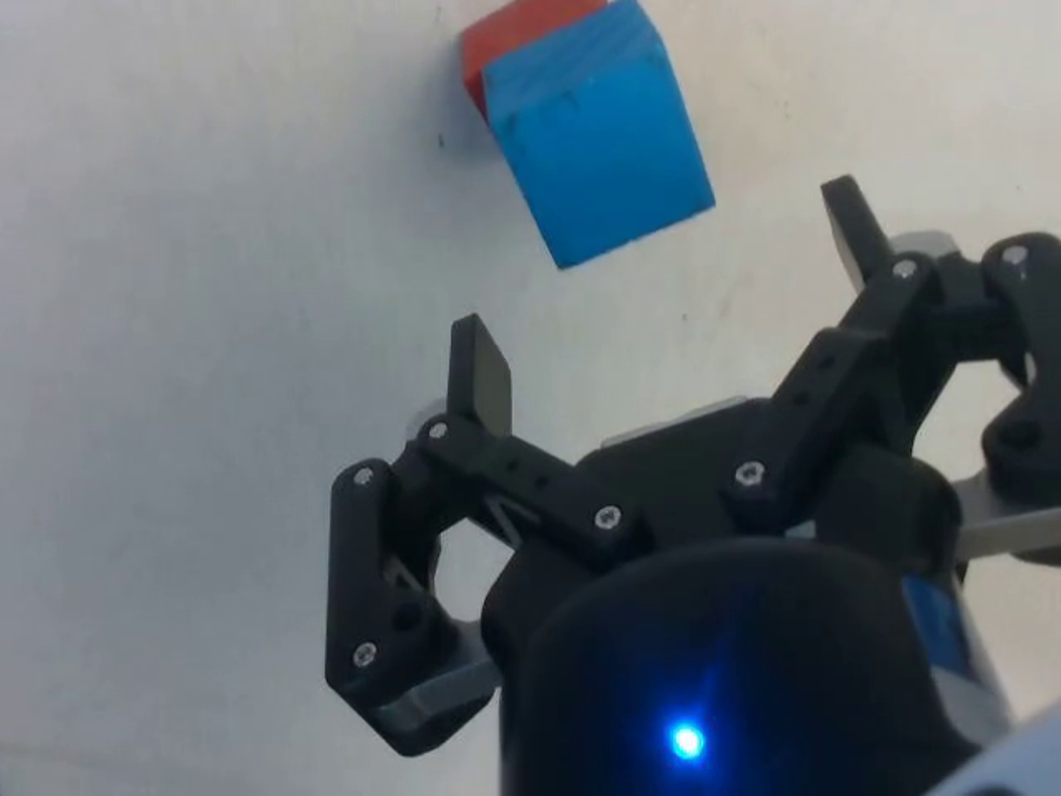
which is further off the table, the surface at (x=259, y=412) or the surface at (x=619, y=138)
surface at (x=619, y=138)
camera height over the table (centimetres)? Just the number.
36.0
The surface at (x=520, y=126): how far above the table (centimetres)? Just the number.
10.7
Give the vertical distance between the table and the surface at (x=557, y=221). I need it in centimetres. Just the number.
10.7
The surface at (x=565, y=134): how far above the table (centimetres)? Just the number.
10.7
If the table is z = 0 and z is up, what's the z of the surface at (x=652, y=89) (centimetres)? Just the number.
10.8
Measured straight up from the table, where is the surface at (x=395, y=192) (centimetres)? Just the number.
0.0
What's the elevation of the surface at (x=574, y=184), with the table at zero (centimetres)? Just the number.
10.8
